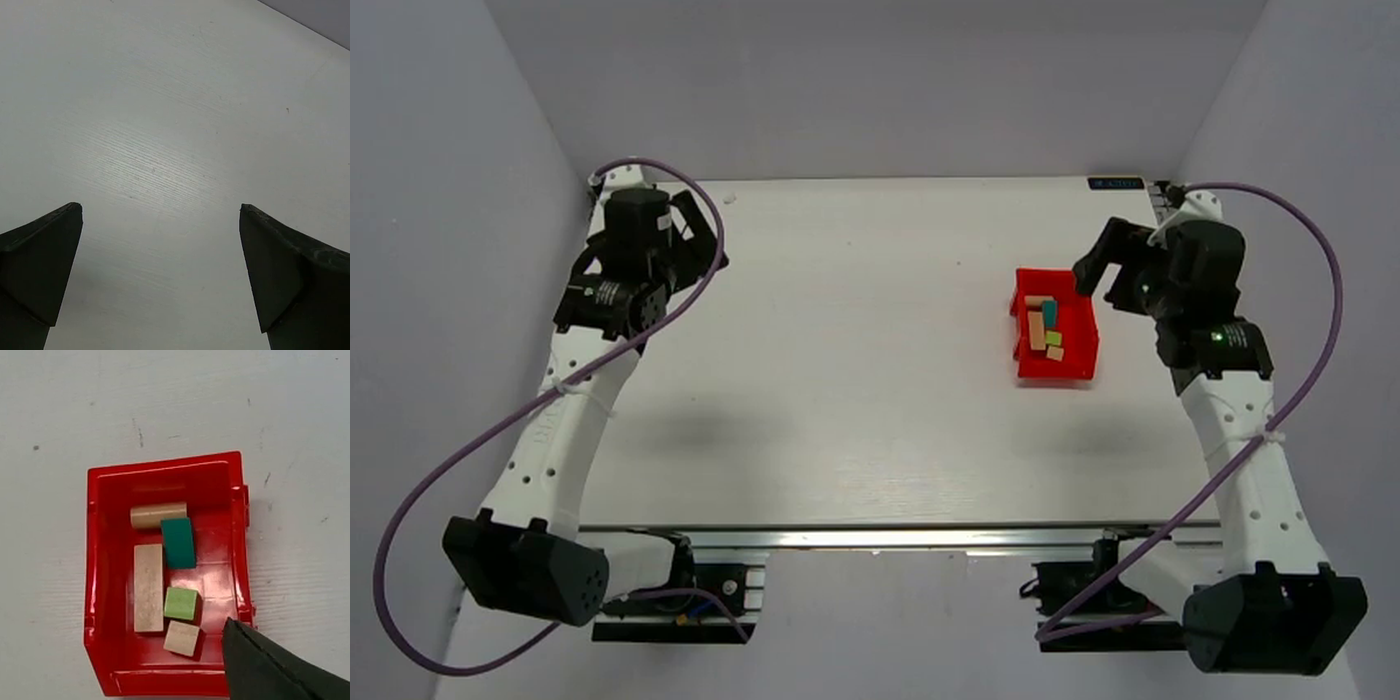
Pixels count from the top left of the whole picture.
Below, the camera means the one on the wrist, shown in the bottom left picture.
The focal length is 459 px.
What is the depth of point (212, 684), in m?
0.345
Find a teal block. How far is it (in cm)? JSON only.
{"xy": [179, 543], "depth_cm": 39.1}
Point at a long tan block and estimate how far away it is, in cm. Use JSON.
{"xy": [148, 587], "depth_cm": 38.4}
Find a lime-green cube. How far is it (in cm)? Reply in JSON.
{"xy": [181, 604], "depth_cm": 37.4}
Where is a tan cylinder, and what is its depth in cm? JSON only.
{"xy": [159, 515], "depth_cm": 39.5}
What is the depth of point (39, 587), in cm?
44.3
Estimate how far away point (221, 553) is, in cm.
39.9
